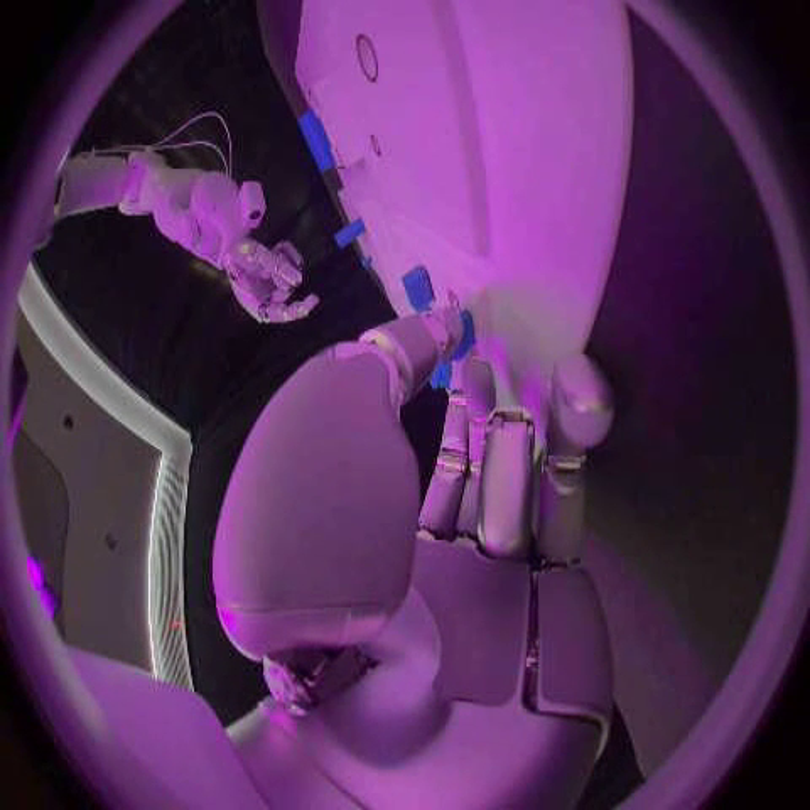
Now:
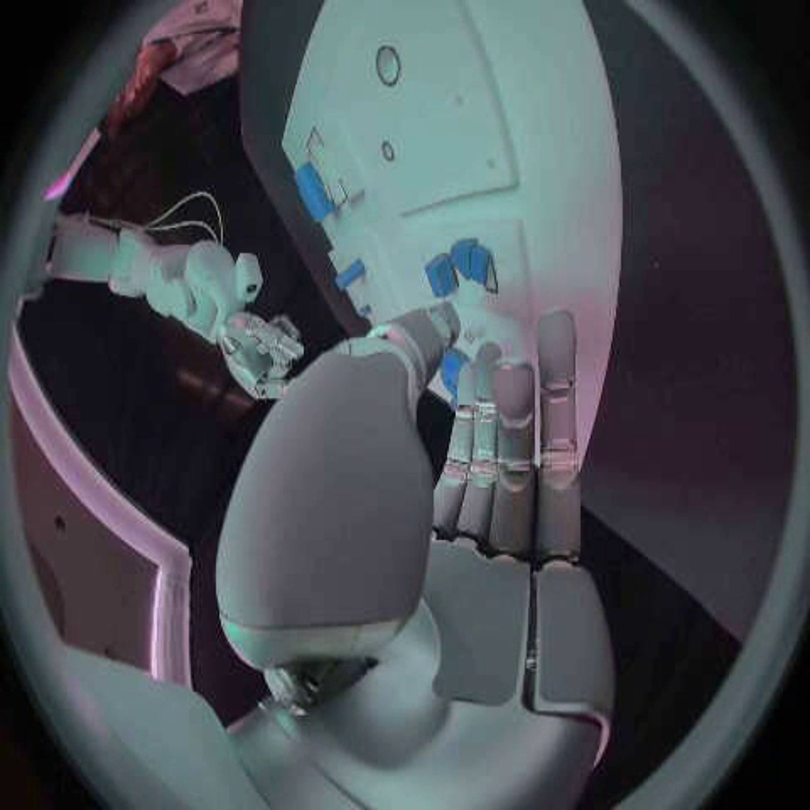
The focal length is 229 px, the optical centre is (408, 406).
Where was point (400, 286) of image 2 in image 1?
[394, 262]
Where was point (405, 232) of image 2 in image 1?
[396, 223]
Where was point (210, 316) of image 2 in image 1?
[214, 244]
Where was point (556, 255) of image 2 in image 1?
[517, 338]
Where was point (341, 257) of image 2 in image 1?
[350, 204]
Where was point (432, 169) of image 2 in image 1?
[414, 189]
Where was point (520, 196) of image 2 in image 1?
[493, 265]
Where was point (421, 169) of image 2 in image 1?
[405, 181]
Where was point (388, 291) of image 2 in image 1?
[385, 258]
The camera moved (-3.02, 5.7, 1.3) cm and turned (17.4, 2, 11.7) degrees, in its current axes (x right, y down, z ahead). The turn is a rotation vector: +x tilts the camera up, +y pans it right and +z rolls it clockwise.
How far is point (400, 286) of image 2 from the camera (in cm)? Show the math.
Same point in image 1: (394, 262)
Lens distortion: too large to triangulate
Depth: about 22.3 cm
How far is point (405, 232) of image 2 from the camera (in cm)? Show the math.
Same point in image 1: (396, 223)
Lens distortion: too large to triangulate
Depth: about 16.6 cm
